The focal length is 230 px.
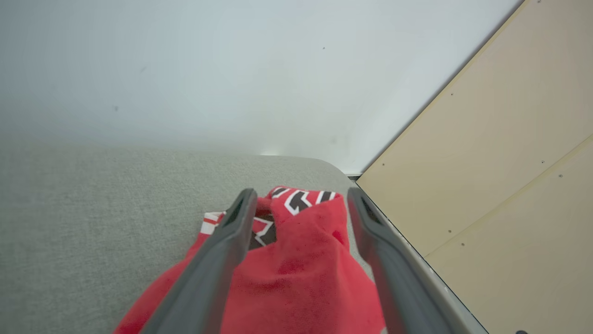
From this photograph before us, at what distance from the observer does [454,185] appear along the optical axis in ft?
3.314

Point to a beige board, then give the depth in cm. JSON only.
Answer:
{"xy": [510, 139], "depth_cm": 86.9}

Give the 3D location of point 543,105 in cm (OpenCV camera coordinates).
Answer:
(92.4, -20.7, 79.3)

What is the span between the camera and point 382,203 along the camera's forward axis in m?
1.221

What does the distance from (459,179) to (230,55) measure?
3.484 feet

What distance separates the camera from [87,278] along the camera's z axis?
0.161 m

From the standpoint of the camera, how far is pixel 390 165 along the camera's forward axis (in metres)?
1.171

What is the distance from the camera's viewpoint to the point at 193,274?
0.203 ft

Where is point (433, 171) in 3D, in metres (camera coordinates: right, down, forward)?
(0.651, 0.052, 1.057)

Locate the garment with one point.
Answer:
[301,265]

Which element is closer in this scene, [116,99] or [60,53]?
[60,53]

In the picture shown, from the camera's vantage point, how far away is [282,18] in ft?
1.525

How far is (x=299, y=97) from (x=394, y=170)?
758mm

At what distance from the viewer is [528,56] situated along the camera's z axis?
79.8 cm

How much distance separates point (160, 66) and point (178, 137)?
0.533 ft

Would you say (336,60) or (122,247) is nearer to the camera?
(122,247)

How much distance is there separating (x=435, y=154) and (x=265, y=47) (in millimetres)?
932

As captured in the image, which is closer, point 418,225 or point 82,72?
point 82,72

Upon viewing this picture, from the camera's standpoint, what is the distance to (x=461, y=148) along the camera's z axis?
0.975 metres
